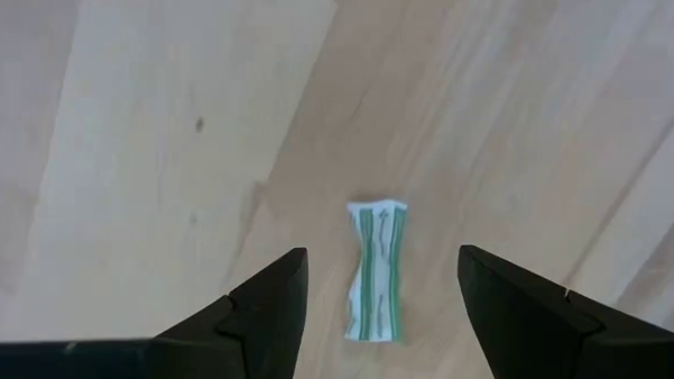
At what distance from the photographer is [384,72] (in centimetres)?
16.7

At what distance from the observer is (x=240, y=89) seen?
0.163 m

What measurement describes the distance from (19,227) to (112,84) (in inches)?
3.25

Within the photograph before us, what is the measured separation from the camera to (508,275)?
0.266 ft

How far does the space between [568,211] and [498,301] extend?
0.513 feet

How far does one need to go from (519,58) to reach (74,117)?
0.204 metres

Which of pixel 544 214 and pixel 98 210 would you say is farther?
pixel 544 214

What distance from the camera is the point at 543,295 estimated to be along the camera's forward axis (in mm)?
70

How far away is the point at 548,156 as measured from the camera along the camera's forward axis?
19.0cm

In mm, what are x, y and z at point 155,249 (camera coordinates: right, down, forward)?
(-91, 30, 182)

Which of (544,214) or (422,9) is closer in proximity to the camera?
(422,9)

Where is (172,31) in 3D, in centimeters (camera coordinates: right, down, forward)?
(-6.8, -6.5, 15.2)

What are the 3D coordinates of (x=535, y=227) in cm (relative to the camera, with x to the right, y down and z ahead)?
(11.4, 2.2, 20.4)

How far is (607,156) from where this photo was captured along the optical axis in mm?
194

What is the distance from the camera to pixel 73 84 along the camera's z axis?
0.155 meters

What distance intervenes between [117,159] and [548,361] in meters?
0.178

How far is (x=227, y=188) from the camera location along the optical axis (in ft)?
0.580

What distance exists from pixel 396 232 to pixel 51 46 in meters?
0.170

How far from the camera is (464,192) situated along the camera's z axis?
0.629 feet

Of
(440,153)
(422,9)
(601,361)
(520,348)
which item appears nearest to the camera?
(601,361)

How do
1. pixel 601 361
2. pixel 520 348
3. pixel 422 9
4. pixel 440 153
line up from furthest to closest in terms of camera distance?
pixel 440 153, pixel 422 9, pixel 520 348, pixel 601 361

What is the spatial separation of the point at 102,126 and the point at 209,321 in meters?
0.136
